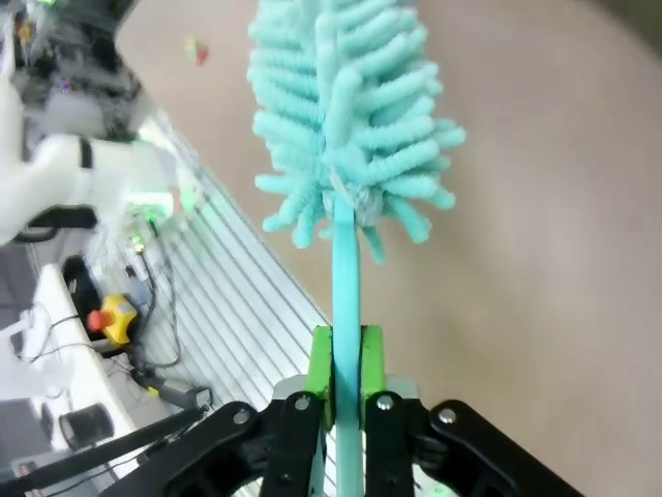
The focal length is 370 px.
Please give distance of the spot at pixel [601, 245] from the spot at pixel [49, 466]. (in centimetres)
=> 57.2 cm.
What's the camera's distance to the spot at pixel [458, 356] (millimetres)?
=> 305 mm.
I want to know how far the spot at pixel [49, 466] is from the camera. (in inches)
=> 10.6 in.
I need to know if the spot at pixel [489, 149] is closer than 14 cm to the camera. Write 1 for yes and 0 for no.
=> 0
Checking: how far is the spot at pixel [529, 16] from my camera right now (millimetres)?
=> 259 mm.
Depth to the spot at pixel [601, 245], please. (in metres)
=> 0.249 m.
